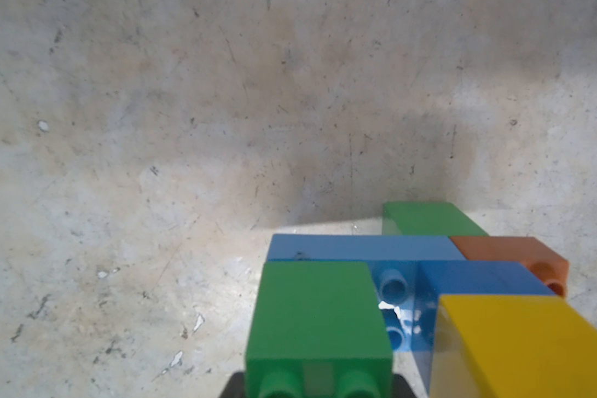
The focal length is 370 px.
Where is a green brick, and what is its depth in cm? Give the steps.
Location: (317, 346)
Edges: (245, 371), (391, 371)
Span in the image = 391 − 245 = 146 px
Actual span ≈ 2.7 cm
Depth = focal length × actual span / span in the image = 370 × 2.7 / 146 = 6.8 cm
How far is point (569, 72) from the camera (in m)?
0.160
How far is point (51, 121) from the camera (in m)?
0.145
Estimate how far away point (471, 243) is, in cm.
11.3
